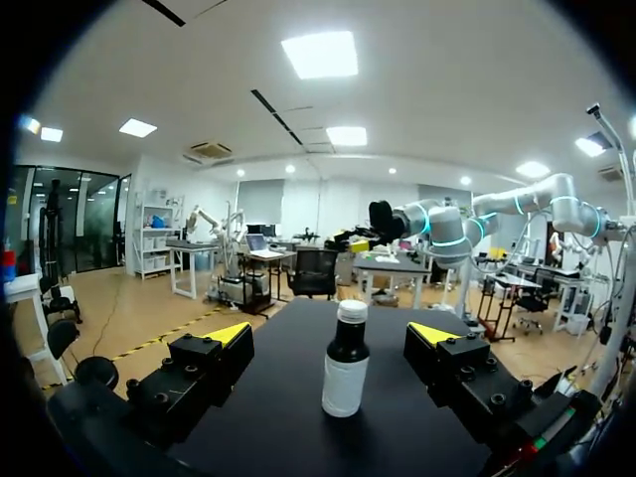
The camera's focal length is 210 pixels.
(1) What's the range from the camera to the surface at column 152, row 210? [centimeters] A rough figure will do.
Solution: About 321 cm
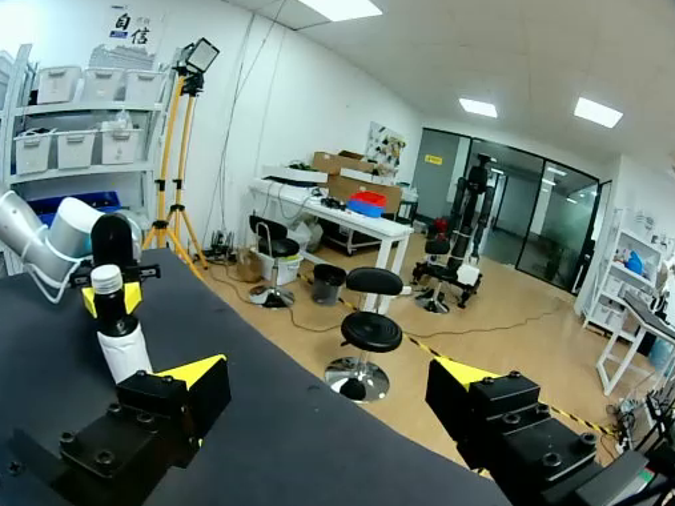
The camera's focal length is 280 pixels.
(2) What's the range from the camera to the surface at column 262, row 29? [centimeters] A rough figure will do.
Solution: About 211 cm
